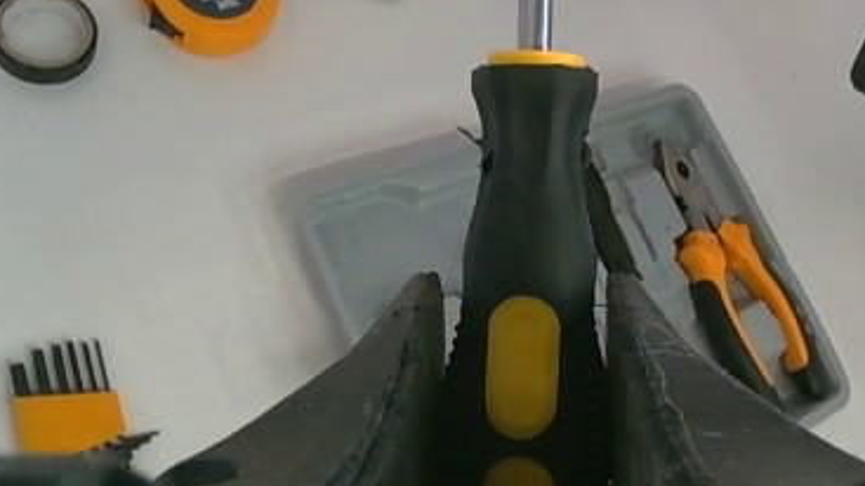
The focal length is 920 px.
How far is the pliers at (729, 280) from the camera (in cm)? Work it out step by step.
Actual size: about 15.4 cm
Endpoints: (659, 140), (786, 395)
Size in pixels = sqrt((786 - 659)^2 + (395 - 140)^2) = 285 px
Depth = focal length * actual size / size in pixels = 920 * 15.4 / 285 = 49.7 cm
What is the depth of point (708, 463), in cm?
7.6
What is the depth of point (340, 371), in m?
0.103
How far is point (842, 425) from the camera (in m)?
0.513
